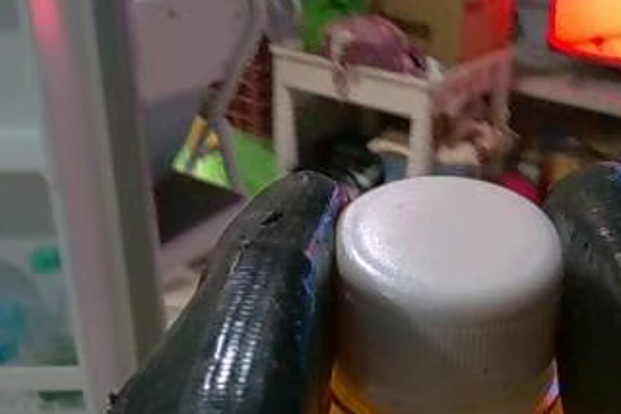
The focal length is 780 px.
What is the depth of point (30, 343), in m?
0.81
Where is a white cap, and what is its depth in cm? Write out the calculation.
Pixel: (449, 259)
Edges: (343, 307), (556, 310)
Size in pixels = √((556 − 343)² + (310 − 307)²) = 213 px
True size ≈ 2.3 cm
Depth = focal length × true size / size in pixels = 780 × 2.3 / 213 = 8.4 cm
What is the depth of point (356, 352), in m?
0.09
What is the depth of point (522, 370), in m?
0.08
